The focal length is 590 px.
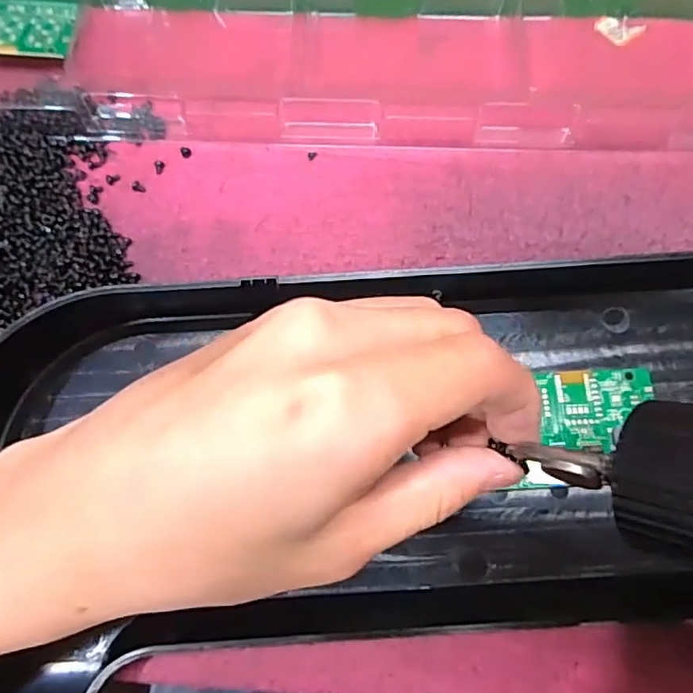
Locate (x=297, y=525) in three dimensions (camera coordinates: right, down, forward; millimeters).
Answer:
(-11, 39, 132)

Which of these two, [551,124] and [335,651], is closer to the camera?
[335,651]

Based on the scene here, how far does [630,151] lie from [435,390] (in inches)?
9.45

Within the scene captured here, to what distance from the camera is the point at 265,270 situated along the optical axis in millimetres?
286

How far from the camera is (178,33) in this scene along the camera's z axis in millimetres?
318

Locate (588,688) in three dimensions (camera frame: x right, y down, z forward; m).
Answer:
(0.095, 0.133, 0.242)

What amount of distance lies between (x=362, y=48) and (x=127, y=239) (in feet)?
0.544

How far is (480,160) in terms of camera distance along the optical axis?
0.301 m

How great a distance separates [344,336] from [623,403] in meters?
0.176

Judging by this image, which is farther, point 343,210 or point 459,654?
point 343,210

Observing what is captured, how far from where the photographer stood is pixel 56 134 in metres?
0.296

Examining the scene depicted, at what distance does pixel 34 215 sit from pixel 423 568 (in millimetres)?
244

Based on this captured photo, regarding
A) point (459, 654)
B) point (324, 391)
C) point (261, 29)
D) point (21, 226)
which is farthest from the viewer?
point (261, 29)

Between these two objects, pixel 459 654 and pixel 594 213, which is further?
pixel 594 213

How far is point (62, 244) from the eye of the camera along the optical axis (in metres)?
0.280

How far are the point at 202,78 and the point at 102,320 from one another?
0.479ft

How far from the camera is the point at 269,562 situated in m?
0.139

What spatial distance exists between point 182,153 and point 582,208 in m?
0.207

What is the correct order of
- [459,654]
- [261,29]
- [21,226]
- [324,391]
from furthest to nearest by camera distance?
[261,29], [21,226], [459,654], [324,391]

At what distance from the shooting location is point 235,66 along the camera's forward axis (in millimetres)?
312

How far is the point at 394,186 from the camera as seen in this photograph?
0.975ft

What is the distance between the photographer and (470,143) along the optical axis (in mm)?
303

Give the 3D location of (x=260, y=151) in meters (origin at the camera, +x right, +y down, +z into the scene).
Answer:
(-0.045, -0.103, 0.301)
